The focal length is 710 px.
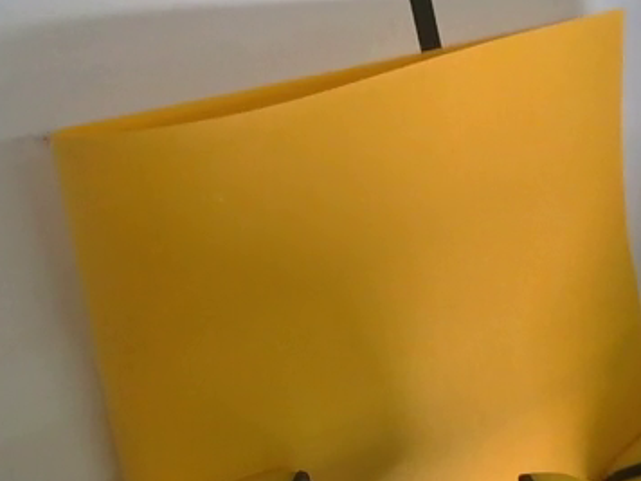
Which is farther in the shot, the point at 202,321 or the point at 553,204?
the point at 553,204

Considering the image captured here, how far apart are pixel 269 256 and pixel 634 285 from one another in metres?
0.073

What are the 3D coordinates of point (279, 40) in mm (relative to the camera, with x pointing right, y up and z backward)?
(-5, 26, -94)

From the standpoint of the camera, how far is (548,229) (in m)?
0.116

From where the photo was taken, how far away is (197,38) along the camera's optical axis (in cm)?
8.9

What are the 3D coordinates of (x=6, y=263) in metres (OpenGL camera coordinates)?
(-0.033, -0.003, -0.081)

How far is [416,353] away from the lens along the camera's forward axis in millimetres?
104

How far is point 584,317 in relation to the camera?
120 millimetres

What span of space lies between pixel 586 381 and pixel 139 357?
77 millimetres

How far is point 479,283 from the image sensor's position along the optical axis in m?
0.110

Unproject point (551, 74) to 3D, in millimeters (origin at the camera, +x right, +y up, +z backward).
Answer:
(39, 28, -115)

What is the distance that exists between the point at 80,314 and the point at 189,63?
1.27 inches

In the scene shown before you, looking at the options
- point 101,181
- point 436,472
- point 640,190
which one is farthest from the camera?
point 640,190

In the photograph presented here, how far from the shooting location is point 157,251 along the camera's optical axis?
0.282 ft

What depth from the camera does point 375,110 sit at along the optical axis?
9.9cm

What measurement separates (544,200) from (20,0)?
0.080 m

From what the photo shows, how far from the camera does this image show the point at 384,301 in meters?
0.101

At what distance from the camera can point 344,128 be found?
0.097m

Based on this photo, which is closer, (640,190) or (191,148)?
(191,148)

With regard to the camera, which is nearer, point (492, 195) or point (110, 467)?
point (110, 467)

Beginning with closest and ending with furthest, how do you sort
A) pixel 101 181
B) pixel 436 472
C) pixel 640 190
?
1. pixel 101 181
2. pixel 436 472
3. pixel 640 190
